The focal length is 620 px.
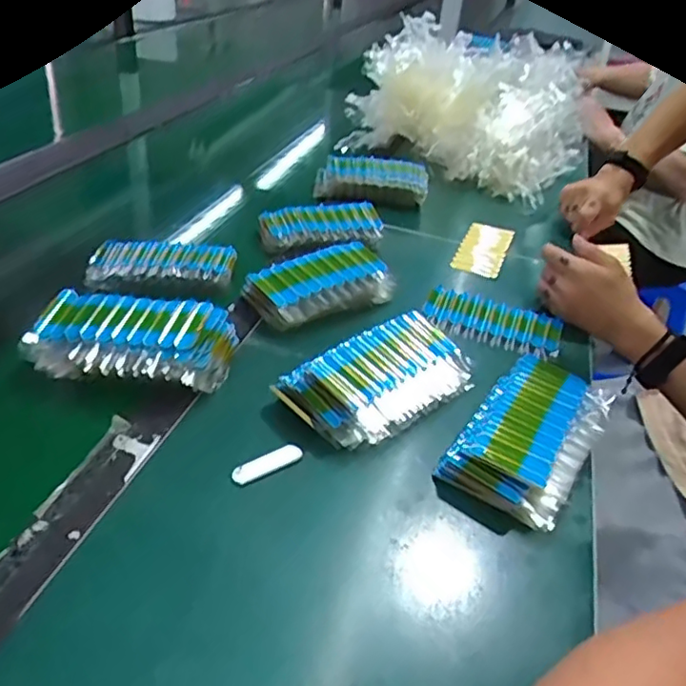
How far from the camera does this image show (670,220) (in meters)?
1.495

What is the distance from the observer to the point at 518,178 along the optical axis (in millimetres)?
999

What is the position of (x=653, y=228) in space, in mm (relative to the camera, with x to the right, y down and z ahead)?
(765, -283, 1532)

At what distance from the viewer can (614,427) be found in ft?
3.259

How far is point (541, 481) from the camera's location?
19.19 inches

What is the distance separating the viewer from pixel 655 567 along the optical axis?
75.6 cm

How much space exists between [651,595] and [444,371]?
0.403 metres

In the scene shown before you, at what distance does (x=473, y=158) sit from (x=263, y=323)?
0.545 meters

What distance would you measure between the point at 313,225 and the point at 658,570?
600 mm

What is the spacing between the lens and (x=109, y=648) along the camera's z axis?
1.236 ft

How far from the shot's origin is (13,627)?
0.383 meters

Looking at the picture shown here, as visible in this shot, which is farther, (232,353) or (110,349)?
(232,353)

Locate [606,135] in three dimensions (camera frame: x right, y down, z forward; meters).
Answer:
(0.550, -0.433, 1.295)

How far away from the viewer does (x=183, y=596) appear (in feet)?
1.320

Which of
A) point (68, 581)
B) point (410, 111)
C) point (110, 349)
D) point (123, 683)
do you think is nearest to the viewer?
point (123, 683)

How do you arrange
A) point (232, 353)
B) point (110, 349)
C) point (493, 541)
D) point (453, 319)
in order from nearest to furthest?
point (493, 541) → point (110, 349) → point (232, 353) → point (453, 319)

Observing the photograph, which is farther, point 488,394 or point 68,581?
point 488,394

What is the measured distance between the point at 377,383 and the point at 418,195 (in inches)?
17.94

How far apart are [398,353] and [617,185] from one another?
1.808 feet

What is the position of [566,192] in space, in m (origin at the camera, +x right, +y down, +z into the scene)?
(0.331, -0.222, 0.919)

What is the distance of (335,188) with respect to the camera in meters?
0.920

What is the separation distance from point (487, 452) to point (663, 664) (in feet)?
0.688

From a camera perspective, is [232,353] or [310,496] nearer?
[310,496]
